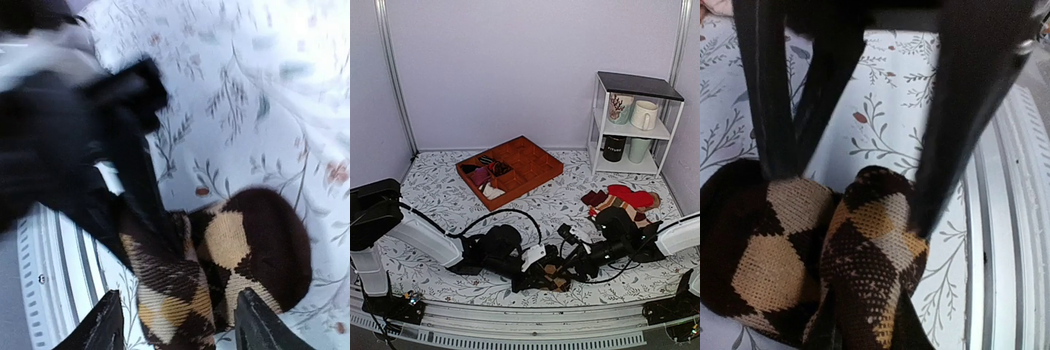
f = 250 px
<question>Which object has the greater depth, the spot at pixel (725, 39) or the socks @ (869, 255)?</question>
<answer>The spot at pixel (725, 39)</answer>
<question>How far does the camera sit from the spot at pixel (796, 266)?</question>
<answer>95 millimeters</answer>
<question>is the spot at pixel (763, 133) closer than 47 millimeters to the camera</question>
<answer>No</answer>
<question>Tell me how far into the scene the spot at pixel (1049, 324) sits, measured from the camera.</question>
<answer>129 millimeters</answer>
<question>Estimate the camera's range to the spot at pixel (773, 21).</question>
<answer>61 millimeters</answer>
<question>At what distance from the camera does the spot at pixel (874, 281) appear?</question>
<answer>73 millimeters</answer>
<question>Please determine how far apart the socks @ (869, 255) and the spot at pixel (874, 281) are.</question>
<answer>10 millimeters</answer>
